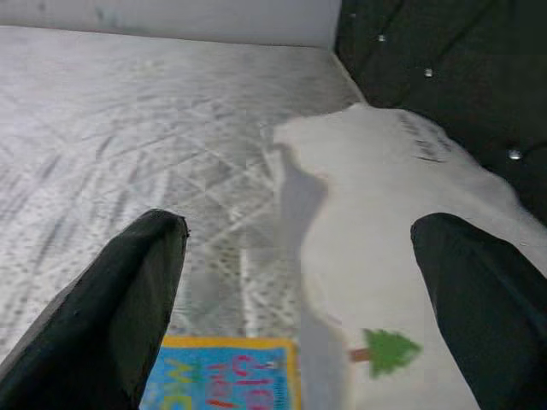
front-most of the point at (267, 96), the point at (342, 137): point at (342, 137)
farther item, the point at (258, 207) vs the point at (308, 380): point at (258, 207)
range to the point at (286, 395) (centimeters): 39.0
